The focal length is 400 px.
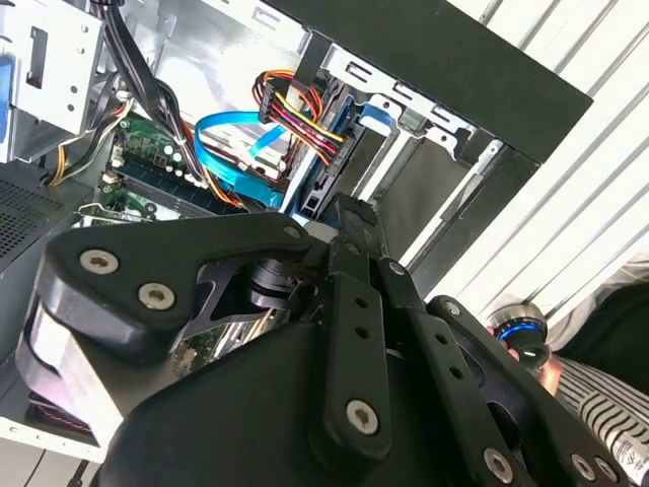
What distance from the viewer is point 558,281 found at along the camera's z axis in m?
0.461

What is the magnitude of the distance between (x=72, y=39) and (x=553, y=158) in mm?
391

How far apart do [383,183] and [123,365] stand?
0.347m

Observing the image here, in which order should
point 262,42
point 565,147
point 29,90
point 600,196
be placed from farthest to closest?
1. point 600,196
2. point 565,147
3. point 262,42
4. point 29,90

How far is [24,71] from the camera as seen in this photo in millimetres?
194

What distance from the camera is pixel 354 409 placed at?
0.064 m

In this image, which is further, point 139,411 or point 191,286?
point 191,286

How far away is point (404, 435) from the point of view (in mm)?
72

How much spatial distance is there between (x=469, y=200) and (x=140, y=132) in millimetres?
291

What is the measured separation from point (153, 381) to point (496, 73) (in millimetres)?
184

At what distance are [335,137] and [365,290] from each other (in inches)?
5.24

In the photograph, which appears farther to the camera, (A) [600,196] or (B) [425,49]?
(A) [600,196]

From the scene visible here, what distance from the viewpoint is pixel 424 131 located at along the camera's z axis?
21.3 cm

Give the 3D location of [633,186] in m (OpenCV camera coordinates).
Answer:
(0.309, -0.055, 0.395)

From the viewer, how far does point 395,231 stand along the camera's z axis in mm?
331

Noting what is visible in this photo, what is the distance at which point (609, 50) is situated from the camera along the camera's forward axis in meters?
0.332

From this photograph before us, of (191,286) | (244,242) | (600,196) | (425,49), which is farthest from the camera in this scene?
(600,196)

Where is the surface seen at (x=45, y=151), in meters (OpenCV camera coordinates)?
(-0.169, -0.055, 0.243)

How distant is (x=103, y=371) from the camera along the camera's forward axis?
6.5 cm

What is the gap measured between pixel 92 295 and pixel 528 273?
47.8cm

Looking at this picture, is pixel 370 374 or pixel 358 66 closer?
pixel 370 374

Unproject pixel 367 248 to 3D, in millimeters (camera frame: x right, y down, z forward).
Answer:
(15, 2, 136)

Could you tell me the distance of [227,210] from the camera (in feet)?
1.238
